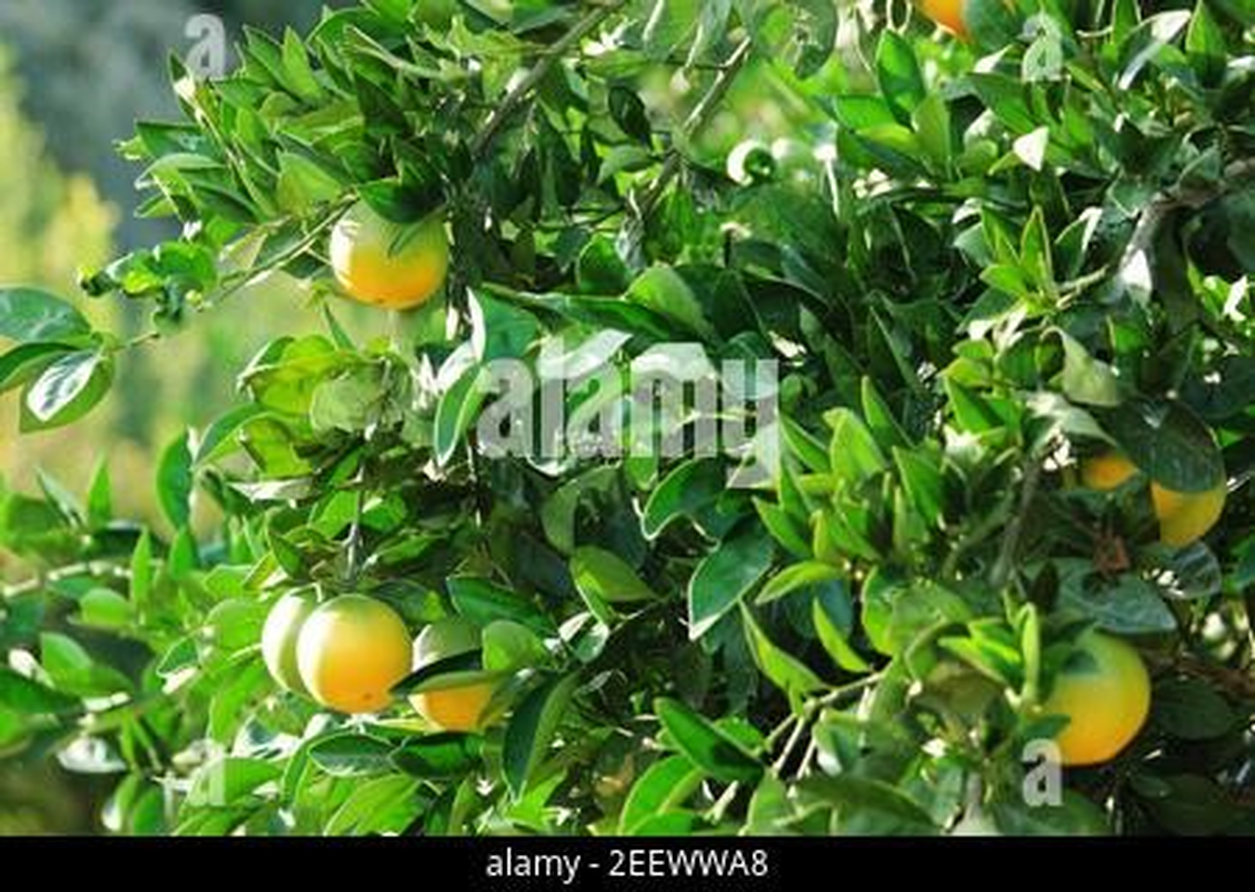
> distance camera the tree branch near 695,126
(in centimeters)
about 232.0 cm
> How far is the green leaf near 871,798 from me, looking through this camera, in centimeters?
about 170.6 cm
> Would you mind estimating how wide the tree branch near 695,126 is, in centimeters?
about 1.0 cm
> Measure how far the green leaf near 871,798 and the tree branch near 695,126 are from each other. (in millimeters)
about 742 mm
